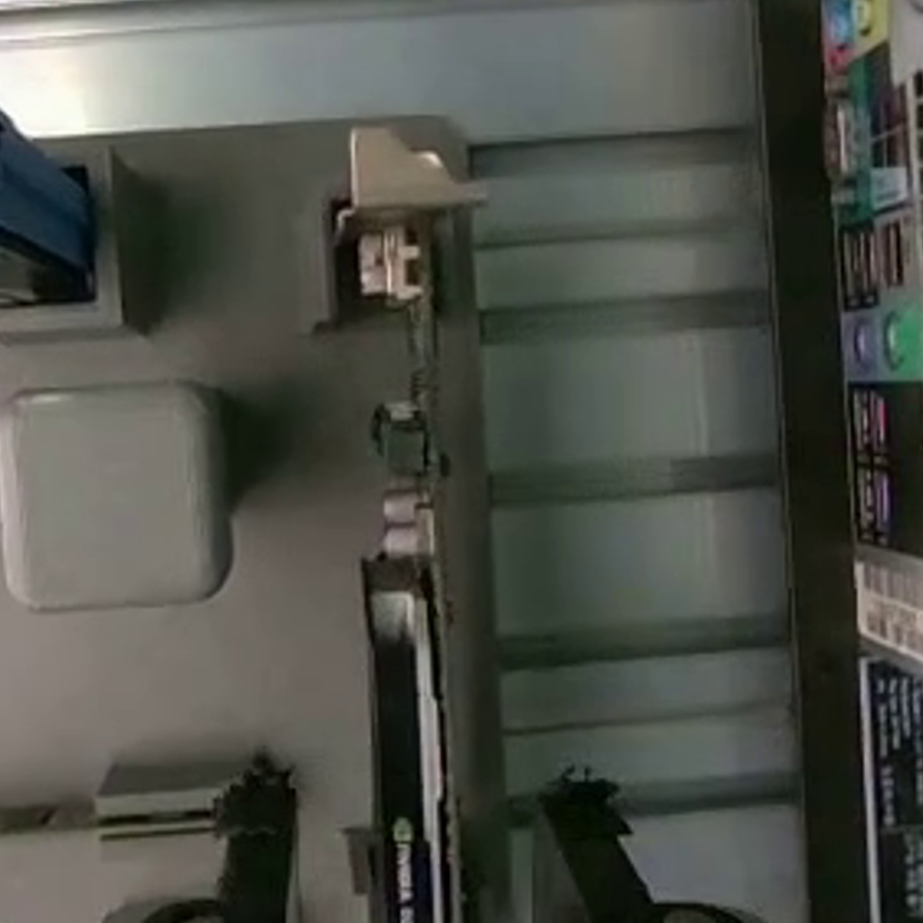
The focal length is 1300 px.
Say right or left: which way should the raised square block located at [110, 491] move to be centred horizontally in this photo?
Right.

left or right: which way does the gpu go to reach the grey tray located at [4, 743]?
Left.

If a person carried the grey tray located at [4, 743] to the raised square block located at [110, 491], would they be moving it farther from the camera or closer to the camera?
Closer.

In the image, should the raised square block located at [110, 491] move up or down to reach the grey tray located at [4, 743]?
Down.

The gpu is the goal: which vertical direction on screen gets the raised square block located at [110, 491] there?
Down.

